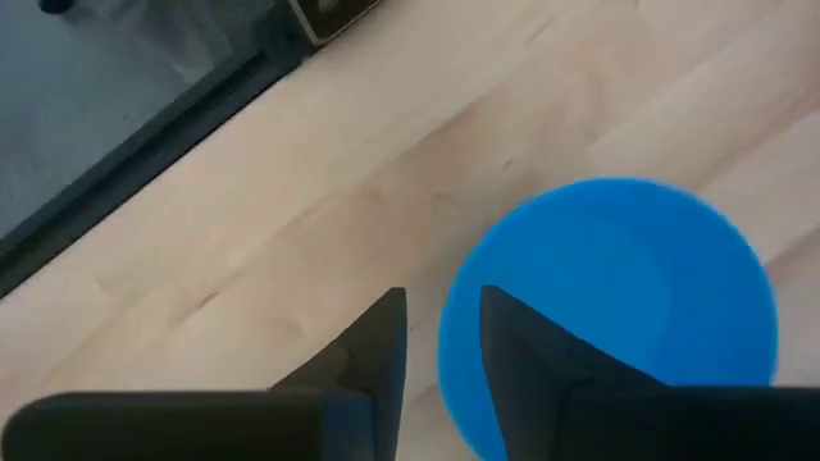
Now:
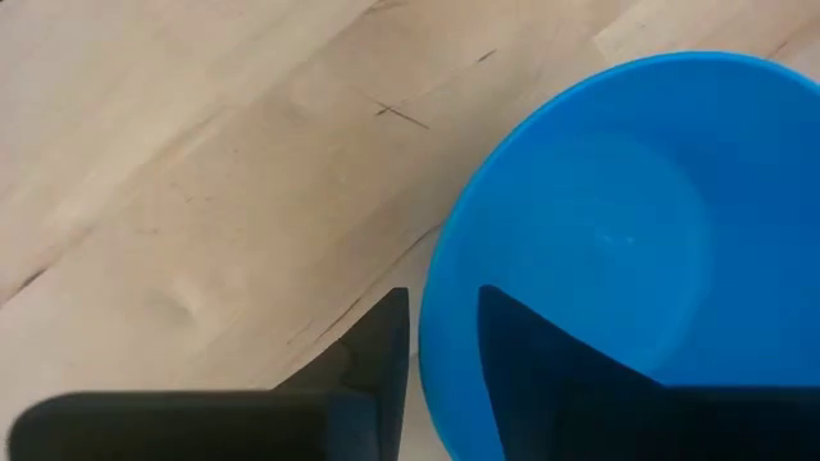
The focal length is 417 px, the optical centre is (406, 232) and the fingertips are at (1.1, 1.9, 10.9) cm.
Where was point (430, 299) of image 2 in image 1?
[447, 321]
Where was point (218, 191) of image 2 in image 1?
[324, 249]
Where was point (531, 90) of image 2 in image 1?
[539, 185]
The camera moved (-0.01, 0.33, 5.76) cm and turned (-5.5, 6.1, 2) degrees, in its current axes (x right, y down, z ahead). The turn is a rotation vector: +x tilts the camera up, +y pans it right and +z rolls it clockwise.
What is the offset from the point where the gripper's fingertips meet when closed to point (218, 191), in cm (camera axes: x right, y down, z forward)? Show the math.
Same point in image 1: (324, 249)
Lens distortion: small
With the camera's turn undone = (324, 249) rotated by (5.5, -6.1, -2) degrees = (277, 213)
Parallax in x = 277 - 218 = 59 px
Pixels from centre = 277 - 406 = -129 px
Depth = (focal length × move right - pixels from centre × move ahead) / parallax = (417 × (-0.01) - (-129) × 5.76) / 59 = (-4.17 - (-743.04)) / 59 = 738.87 / 59 = 12.5 cm
Right of the camera = (x - centre x) × depth / focal length = (218 - 406) × 12.5 / 417 = -5.6 cm
Down from the camera = (y - centre y) × depth / focal length = (191 - 232) × 12.5 / 417 = -1.2 cm
From the fingertips = (right, down, depth) - fingertips = (-5.6, -1.2, 12.5) - (1.1, 1.9, 10.9) = (-6.7, -3.1, 1.6) cm
Between the fingers? no
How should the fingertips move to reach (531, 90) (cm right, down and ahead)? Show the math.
Same point in image 1: (539, 185)
Lens distortion: small
With the camera's turn undone = (539, 185) rotated by (5.5, -6.1, -2) degrees = (491, 142)
Parallax in y = 142 - 90 = 52 px
Pixels from centre = 142 - 232 = -90 px
Depth = (focal length × move down - pixels from centre × move ahead) / parallax = (417 × 0.33 - (-90) × 5.76) / 52 = (137.61 - (-518.4)) / 52 = 656.01 / 52 = 12.6 cm
Right of the camera = (x - centre x) × depth / focal length = (531 - 406) × 12.6 / 417 = 3.8 cm
Down from the camera = (y - centre y) × depth / focal length = (90 - 232) × 12.6 / 417 = -4.3 cm
From the fingertips = (right, down, depth) - fingertips = (3.8, -4.3, 12.6) - (1.1, 1.9, 10.9) = (2.7, -6.2, 1.7) cm
Between the fingers? no
